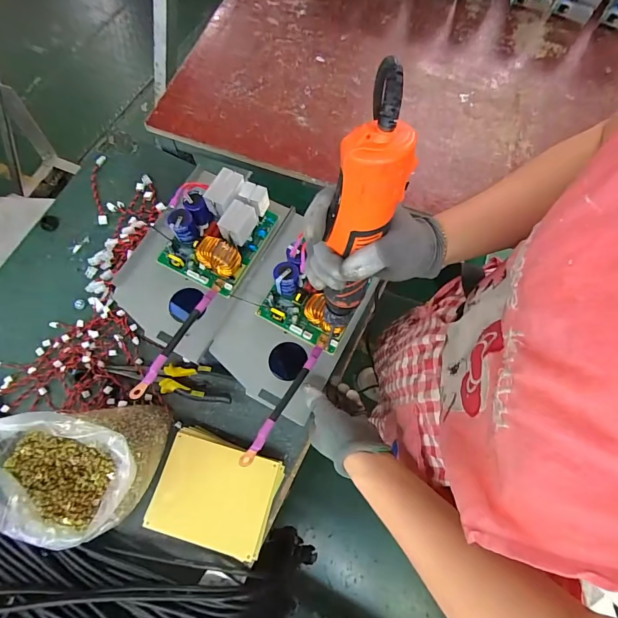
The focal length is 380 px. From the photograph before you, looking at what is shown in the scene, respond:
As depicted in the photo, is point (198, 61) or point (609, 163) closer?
point (609, 163)

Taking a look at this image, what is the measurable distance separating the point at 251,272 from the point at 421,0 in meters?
0.71

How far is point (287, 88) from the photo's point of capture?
2.292 feet

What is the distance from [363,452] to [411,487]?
0.06 m

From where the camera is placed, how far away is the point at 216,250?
0.50 metres

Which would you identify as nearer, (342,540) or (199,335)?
(199,335)

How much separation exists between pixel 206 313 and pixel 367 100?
48.6 cm

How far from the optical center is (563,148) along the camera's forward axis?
355mm

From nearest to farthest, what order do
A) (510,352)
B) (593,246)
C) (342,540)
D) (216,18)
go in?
(593,246) → (510,352) → (216,18) → (342,540)

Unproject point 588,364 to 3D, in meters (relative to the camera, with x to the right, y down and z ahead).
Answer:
(0.129, 0.025, 0.174)

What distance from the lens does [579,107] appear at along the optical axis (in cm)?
68.7

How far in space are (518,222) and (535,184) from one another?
3.6 cm

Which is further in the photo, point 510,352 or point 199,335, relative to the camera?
point 199,335

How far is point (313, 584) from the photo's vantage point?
1130mm

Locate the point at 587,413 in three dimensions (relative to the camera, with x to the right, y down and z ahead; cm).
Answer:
(12.5, 4.7, 17.0)

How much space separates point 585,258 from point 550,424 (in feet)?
0.28

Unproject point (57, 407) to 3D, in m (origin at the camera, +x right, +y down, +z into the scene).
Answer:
(-0.380, 0.149, 0.572)

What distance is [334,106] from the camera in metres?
0.68

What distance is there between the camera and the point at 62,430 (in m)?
0.44

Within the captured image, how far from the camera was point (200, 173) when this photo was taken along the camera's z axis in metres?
0.62

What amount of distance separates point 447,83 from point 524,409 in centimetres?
71.6

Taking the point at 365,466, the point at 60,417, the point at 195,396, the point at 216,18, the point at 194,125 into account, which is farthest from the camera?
the point at 216,18

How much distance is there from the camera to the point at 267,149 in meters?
0.66
